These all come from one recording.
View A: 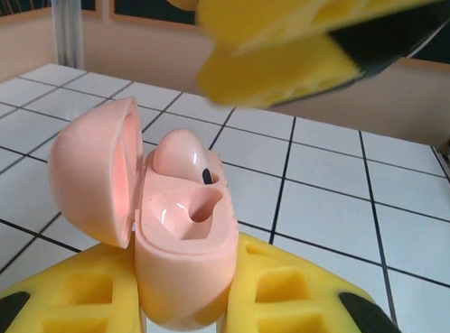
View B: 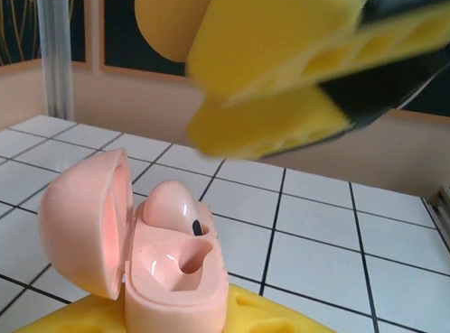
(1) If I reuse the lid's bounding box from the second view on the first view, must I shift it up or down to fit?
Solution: Up
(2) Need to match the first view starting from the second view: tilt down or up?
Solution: Down
